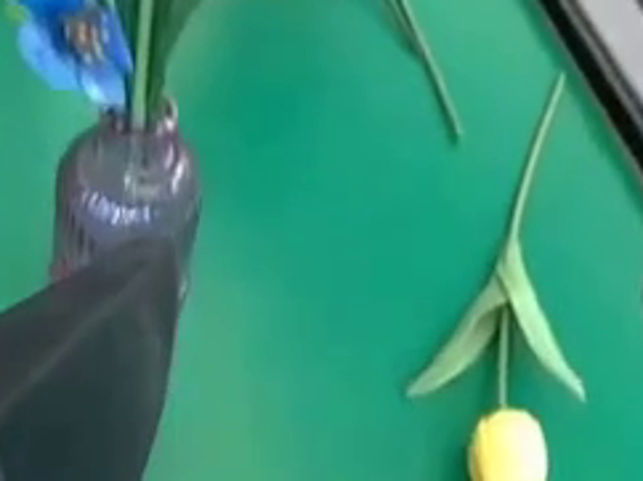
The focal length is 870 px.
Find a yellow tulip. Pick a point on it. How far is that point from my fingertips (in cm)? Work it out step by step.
Where the fingertips would meet: pixel (405, 281), depth ~ 10.9 cm
Yellow tulip: pixel (506, 445), depth ~ 37.6 cm
Ahead = object depth - fingertip depth = 37.6 - 10.9 = 26.7 cm
Right of the fingertips ~ 7.0 cm
Down from the fingertips ~ 11.7 cm
Straight-line distance = sqrt(ahead**2 + right**2 + down**2) = sqrt(26.7**2 + 7.0**2 + 11.7**2) = 30.0 cm
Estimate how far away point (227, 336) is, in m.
0.418
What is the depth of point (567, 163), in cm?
56.2
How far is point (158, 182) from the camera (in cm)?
33.0
